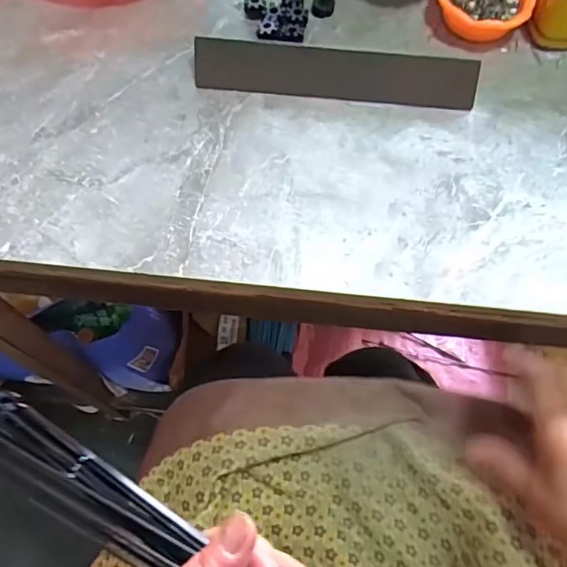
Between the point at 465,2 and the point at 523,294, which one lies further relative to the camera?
the point at 465,2

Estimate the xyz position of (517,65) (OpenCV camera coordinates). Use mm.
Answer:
(193, -180, 433)

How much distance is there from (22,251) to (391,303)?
0.251m

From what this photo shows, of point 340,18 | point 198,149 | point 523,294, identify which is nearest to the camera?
point 523,294

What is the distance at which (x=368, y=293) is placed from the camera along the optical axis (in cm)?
34.4

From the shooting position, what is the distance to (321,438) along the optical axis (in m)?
0.437

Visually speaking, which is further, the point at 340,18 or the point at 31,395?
the point at 31,395

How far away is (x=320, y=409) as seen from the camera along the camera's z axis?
0.452 m

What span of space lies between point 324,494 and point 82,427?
782 mm

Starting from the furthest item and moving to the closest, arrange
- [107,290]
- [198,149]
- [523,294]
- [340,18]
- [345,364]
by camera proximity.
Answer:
[107,290] > [345,364] > [340,18] > [198,149] > [523,294]

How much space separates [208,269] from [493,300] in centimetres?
19.0

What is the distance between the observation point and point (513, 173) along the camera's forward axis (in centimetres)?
38.8

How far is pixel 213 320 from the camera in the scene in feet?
3.396

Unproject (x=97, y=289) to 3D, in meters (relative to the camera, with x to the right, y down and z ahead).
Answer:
(-0.339, 0.010, 0.958)

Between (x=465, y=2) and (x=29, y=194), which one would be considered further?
(x=465, y=2)

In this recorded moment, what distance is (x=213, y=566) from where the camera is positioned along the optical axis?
0.239 m

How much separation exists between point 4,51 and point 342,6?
0.936 ft

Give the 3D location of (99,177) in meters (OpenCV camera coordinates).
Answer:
(-0.132, -0.076, 0.377)

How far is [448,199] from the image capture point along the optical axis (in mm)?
377

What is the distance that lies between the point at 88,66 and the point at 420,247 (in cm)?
29.9

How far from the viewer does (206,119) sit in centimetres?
40.2

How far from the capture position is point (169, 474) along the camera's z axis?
0.454 m

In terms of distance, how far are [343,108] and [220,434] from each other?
0.934 feet
